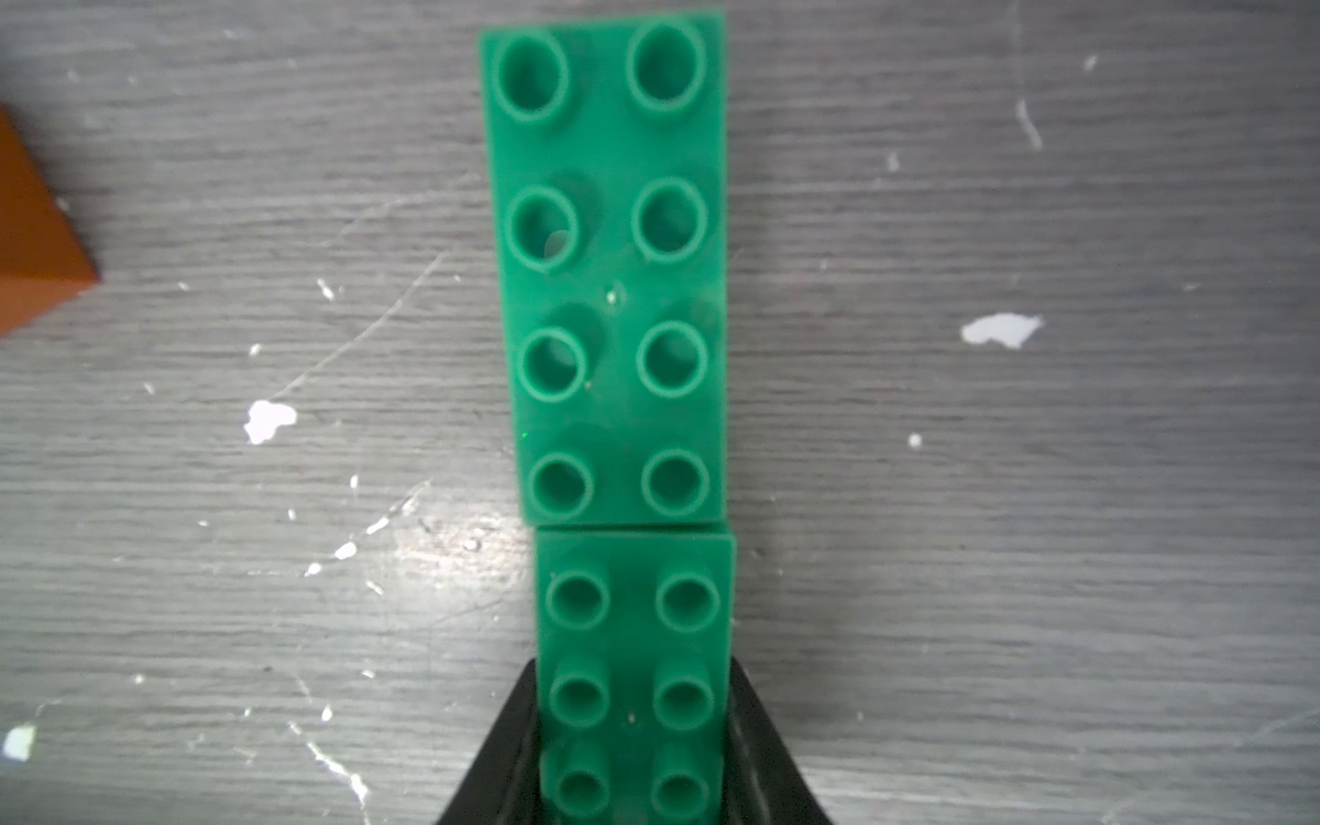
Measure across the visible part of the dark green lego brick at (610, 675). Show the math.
Actual size ≈ 2.9 cm
Opposite edges: (537, 677), (728, 674)
Size in pixels = sqrt((728 - 537)^2 + (677 - 674)^2) = 191 px
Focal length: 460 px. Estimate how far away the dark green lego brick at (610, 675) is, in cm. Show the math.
Depth = focal length * actual size / size in pixels = 460 * 2.9 / 191 = 7.0 cm
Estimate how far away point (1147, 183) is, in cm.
7.3
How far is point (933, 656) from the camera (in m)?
0.09
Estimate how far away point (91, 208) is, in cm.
8.4
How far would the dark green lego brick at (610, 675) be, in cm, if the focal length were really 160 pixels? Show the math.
Depth = focal length * actual size / size in pixels = 160 * 2.9 / 191 = 2.4 cm
